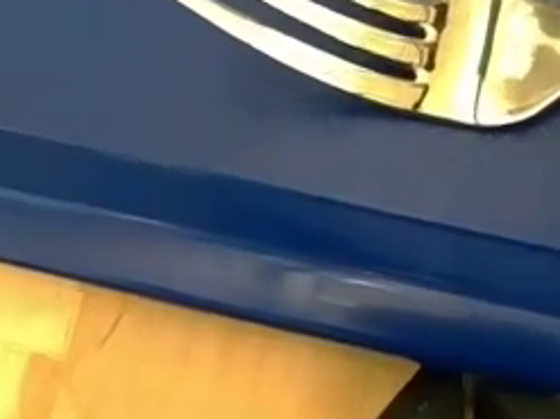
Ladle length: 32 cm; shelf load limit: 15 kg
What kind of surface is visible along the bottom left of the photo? It is a light, yellowish-brown surface that looks like wood.
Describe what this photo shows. A shiny metal fork, only partly in view, lies at the top right on a smooth dark blue surface with a raised or rounded edge. Below that edge is a light wood-like surface, with a dark area in the bottom right corner.
Camera-to-pixel (323,150) range? No need to be exact. 0.12 m
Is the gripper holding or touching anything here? No gripper can be clearly seen in the photo, so there's no sign of it holding anything.
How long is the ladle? 32 cm
Camera distance of pixel (538,216)? No need to be exact. 0.11 m
